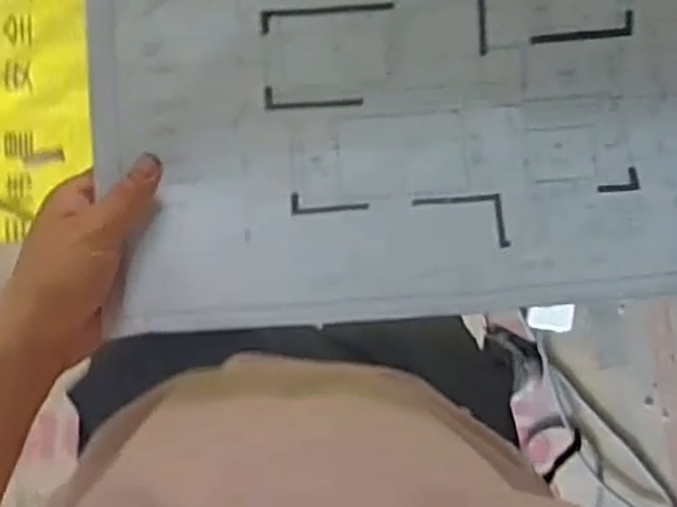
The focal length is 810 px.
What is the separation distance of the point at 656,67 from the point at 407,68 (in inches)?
5.74

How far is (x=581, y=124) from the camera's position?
19.03 inches

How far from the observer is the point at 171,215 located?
0.48 m

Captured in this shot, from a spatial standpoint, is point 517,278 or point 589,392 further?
point 589,392

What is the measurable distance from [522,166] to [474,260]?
0.07 meters

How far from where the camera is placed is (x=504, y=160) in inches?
18.99

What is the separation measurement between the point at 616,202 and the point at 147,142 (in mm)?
276

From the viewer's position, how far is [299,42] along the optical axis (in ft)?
1.60

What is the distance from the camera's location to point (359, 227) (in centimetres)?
47.8

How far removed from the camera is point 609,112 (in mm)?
484

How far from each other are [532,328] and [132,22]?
1060mm

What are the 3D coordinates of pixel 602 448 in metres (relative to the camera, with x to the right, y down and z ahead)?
(0.464, 0.341, 1.453)

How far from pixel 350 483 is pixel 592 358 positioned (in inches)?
44.45

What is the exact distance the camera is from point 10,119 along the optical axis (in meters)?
1.38

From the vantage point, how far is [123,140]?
0.48 metres

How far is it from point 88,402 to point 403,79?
0.37 metres

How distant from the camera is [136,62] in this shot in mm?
483

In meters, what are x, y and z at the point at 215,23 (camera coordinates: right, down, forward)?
(-0.075, -0.140, 0.487)

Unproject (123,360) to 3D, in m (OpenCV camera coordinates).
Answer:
(-0.174, 0.086, 0.662)

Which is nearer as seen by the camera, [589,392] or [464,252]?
[464,252]
